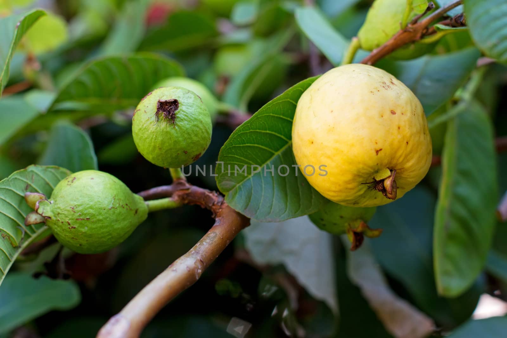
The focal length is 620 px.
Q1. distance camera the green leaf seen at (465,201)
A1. 368 mm.

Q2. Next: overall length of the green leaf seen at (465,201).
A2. Roughly 115 mm at its longest.

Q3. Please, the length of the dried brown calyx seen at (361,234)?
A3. around 15 mm

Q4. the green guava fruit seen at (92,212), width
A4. Best guess: 34 mm.

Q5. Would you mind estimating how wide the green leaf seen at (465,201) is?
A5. That'd be about 34 mm.

